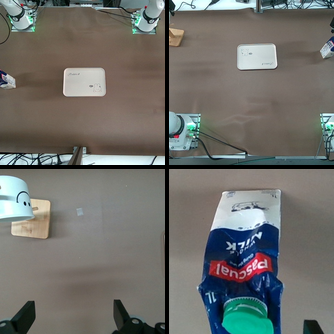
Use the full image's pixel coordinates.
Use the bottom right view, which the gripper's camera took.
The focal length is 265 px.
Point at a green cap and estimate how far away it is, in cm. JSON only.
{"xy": [247, 318], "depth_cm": 17.1}
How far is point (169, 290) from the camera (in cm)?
42.7
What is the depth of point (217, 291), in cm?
17.9
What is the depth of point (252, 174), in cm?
32.6
